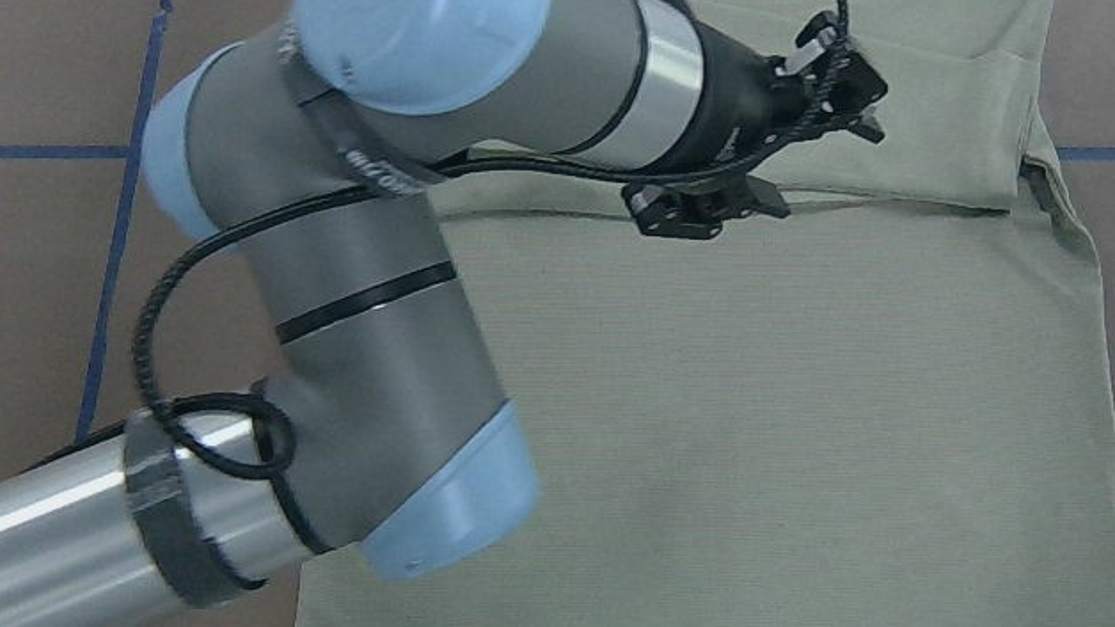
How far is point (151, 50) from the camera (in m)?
0.927
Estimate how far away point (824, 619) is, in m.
0.785
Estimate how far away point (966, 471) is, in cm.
81.7
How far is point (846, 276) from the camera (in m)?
0.863
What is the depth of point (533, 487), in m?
0.506
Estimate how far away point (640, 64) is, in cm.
47.7
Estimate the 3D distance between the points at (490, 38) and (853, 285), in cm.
48.5
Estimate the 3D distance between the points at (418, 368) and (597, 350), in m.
0.369
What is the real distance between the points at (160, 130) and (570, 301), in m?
0.391
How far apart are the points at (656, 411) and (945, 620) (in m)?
0.230
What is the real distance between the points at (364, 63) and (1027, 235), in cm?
58.0
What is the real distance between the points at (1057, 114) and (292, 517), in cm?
64.3
